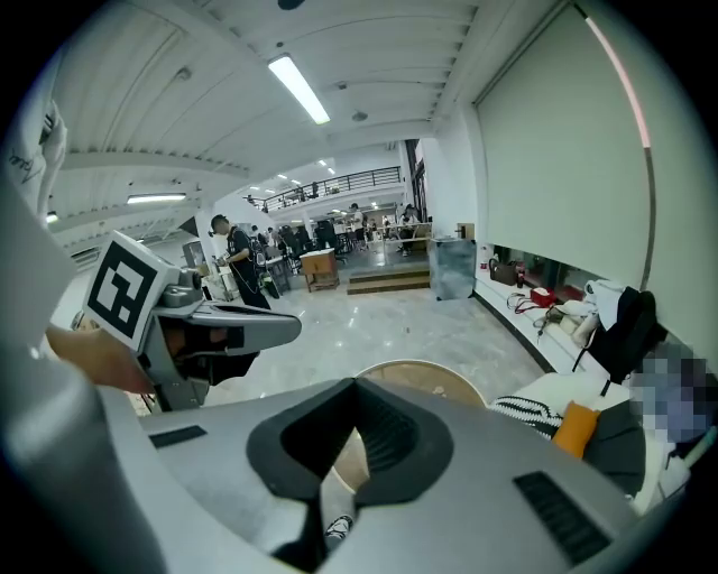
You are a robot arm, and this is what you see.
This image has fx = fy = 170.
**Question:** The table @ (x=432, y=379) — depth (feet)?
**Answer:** 2.3 feet or so.

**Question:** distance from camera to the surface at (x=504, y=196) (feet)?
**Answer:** That's 4.3 feet.

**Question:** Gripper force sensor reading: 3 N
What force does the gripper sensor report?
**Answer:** 3 N

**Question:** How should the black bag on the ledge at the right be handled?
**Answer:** Grip it firmly by its fabric and lift it slowly so that nothing nearby is dragged off the ledge.

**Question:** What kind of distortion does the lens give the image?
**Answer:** Curved, fisheye distortion

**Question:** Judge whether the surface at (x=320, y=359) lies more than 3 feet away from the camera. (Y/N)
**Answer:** Y

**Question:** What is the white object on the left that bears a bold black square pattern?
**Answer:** A fiducial marker

